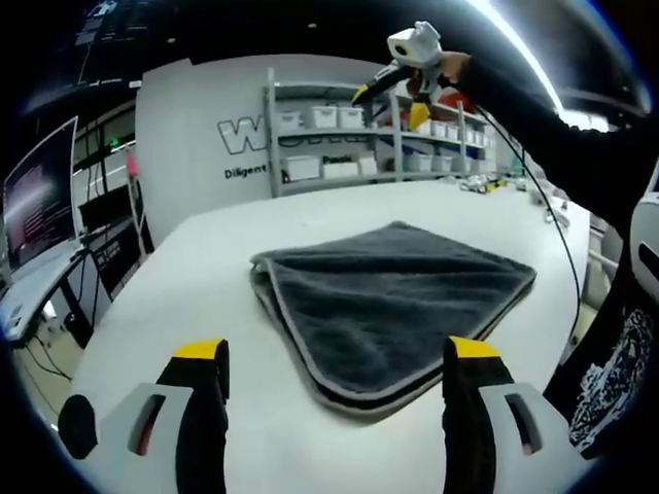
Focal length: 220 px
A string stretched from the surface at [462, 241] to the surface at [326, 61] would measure 3254 mm.
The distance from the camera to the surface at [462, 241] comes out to 416 mm.
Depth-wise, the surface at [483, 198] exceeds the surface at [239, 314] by 597 mm.
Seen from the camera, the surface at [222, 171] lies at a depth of 2322 mm.
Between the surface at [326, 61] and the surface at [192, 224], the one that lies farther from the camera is the surface at [326, 61].
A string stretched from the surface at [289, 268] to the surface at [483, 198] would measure 977 mm.
